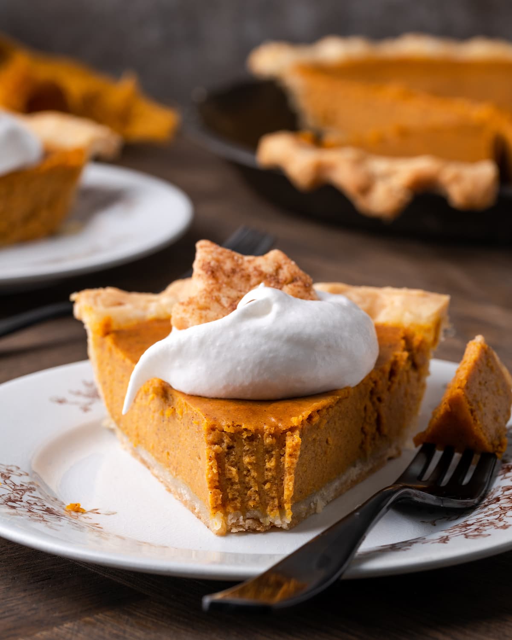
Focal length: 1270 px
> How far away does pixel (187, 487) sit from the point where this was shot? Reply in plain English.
Along the camera's viewing axis, pixel (187, 487) is 41.7 cm out.
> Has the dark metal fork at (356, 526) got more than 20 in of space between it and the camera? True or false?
False.
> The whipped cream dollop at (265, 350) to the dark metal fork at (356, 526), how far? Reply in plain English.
The straight-line distance between the whipped cream dollop at (265, 350) and the dark metal fork at (356, 526) is 6.9 cm.
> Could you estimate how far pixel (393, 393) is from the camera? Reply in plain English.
From where the picture was taken, pixel (393, 393) is about 44.3 cm away.
